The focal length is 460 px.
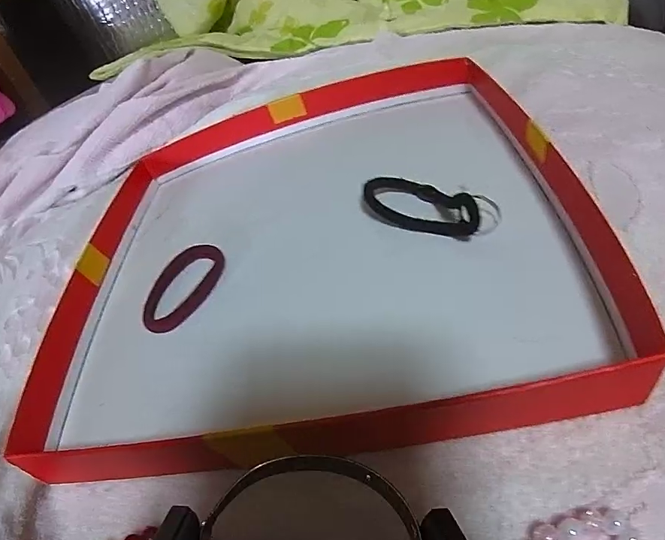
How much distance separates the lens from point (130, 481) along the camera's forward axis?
16.4 cm

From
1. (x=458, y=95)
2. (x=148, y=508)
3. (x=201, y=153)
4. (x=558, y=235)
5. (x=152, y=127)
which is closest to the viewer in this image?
(x=148, y=508)

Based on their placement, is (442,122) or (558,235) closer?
(558,235)

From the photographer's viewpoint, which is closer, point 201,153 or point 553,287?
point 553,287

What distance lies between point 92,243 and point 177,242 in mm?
58

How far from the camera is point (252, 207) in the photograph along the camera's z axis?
0.899 ft

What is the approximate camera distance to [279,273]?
0.724 ft

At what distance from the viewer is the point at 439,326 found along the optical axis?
0.564 feet

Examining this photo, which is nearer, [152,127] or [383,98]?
[383,98]

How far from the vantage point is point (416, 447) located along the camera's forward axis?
0.141 meters

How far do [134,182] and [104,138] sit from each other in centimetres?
21.3

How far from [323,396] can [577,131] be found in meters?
0.234

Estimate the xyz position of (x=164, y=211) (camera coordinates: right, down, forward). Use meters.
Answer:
(-0.119, -0.047, 0.317)

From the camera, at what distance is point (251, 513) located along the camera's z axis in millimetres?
140

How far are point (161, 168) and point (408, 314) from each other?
0.262m

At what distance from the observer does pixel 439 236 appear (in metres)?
0.208

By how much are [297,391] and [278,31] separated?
60.9 centimetres

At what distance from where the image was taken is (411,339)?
17.1 cm

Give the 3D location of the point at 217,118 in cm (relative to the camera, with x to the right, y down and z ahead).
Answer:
(-12.0, -17.2, 48.0)

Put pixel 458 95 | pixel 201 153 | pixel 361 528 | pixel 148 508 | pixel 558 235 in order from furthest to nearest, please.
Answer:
pixel 201 153
pixel 458 95
pixel 558 235
pixel 148 508
pixel 361 528

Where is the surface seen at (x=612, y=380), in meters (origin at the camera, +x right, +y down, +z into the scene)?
(0.084, 0.027, 0.117)

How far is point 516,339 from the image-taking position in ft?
0.523

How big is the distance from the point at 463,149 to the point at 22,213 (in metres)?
0.564
